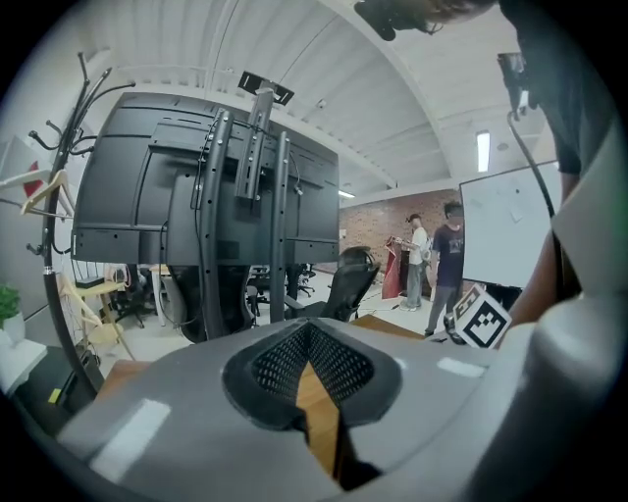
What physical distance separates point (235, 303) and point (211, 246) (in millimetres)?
658

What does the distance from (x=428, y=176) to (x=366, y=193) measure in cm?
166.8

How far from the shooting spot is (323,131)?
6.204ft

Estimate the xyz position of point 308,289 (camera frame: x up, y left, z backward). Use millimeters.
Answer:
(-827, 64, -2996)

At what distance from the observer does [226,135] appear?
12.68 inches

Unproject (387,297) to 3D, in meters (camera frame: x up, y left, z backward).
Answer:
(-0.934, -1.472, -2.633)

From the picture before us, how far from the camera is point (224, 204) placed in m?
0.422

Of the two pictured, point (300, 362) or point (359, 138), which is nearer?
point (300, 362)

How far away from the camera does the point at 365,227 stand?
12.853ft

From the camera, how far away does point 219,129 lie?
0.309 m

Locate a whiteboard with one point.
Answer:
(505, 229)

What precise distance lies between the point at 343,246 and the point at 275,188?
4020 millimetres

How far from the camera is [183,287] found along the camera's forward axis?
27.69 inches

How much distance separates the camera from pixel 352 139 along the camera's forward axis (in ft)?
6.697

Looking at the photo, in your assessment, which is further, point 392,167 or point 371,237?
point 371,237

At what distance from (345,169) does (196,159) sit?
310.0 centimetres

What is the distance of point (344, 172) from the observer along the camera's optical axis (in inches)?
117.88

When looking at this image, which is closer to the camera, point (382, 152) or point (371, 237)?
point (382, 152)
